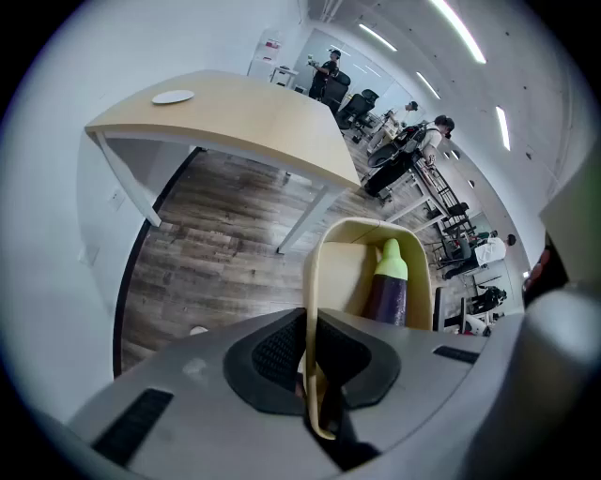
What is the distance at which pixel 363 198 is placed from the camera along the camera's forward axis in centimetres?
184.1

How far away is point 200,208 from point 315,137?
87.5 cm

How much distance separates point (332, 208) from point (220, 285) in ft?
4.05

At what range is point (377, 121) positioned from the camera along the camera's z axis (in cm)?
318.6

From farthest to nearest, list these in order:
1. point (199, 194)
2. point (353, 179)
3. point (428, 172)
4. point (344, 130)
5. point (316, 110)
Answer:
1. point (344, 130)
2. point (428, 172)
3. point (199, 194)
4. point (316, 110)
5. point (353, 179)

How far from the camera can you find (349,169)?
1.402ft

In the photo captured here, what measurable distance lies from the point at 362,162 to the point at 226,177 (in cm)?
251.3

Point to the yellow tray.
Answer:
[322, 271]

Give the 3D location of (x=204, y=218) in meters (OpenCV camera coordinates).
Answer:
(-0.667, -0.137, 0.833)

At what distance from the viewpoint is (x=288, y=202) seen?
47.01 inches

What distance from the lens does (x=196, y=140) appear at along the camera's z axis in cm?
25.6

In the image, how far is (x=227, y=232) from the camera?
0.87 m

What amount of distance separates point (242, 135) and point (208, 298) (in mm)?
802

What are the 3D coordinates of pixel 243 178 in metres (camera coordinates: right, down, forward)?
(-0.509, -0.516, 1.096)

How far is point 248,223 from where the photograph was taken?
96.3 centimetres

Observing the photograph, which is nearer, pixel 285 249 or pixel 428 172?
pixel 285 249

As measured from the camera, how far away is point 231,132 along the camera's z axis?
269 millimetres
